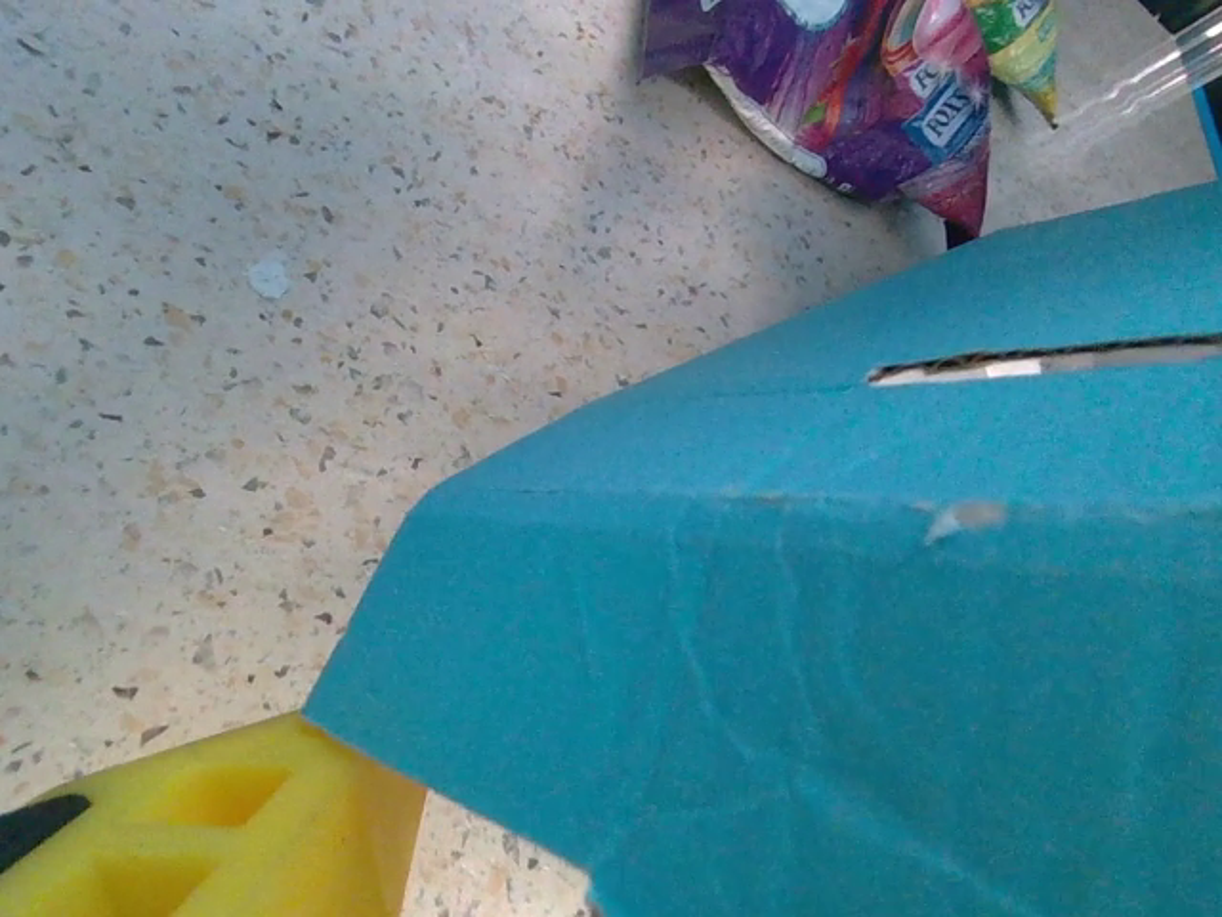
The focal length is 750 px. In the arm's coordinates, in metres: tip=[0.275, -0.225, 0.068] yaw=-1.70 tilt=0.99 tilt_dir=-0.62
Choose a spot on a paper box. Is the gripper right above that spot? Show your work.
Paper box: pixel (783, 635)
Going straight down, the gripper lands at: (443, 728)
Gap right in the picture ~ -0.016 m, after correcting for the viewing angle (in raw pixels, the point is right of the landing spot)
Gap up in the picture ~ 0.006 m
Picture right, in the arm's axes = (cos(yaw), sin(yaw)) = (cos(-1.70), sin(-1.70)) = (-0.129, -0.992)
Picture up, in the arm's axes = (-sin(yaw), cos(yaw)) = (0.992, -0.129)
Move = gap right * picture right + gap up * picture up = -0.016 * (-0.129, -0.992) + 0.006 * (0.992, -0.129) = (0.008, 0.015) m
Target = tip + move = (0.275, -0.225) + (0.008, 0.015) = (0.283, -0.210) m
Length of the move = sqrt(0.008**2 + 0.015**2) = 0.017 m
Lined up (within 0.02 m)? 0.017 < 0.02, so yes
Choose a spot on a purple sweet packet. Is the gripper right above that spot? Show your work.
Purple sweet packet: pixel (863, 90)
Going straight down, the gripper lands at: (443, 728)
Gap right in the picture ~ 0.116 m
Gap up in the picture ~ 0.198 m
Picture right, in the arm's axes = (cos(yaw), sin(yaw)) = (cos(-1.70), sin(-1.70)) = (-0.129, -0.992)
Picture up, in the arm's axes = (-sin(yaw), cos(yaw)) = (0.992, -0.129)
Move = gap right * picture right + gap up * picture up = 0.116 * (-0.129, -0.992) + 0.198 * (0.992, -0.129) = (0.181, -0.141) m
Target = tip + move = (0.275, -0.225) + (0.181, -0.141) = (0.456, -0.366) m
Length of the move = sqrt(0.181**2 + (-0.141)**2) = 0.229 m
Lined up (within 0.02 m)? 0.229 >= 0.02, so no
